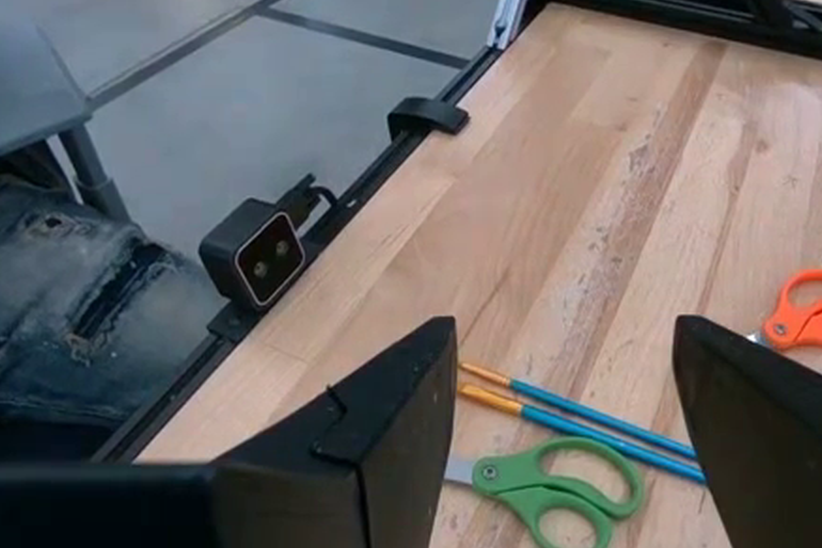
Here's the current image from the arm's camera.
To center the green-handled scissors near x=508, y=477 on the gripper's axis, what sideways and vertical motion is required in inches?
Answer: 0.4 to the left, then 5.9 down
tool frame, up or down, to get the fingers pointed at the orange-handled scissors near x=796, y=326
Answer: down
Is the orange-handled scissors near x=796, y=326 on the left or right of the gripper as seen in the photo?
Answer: right
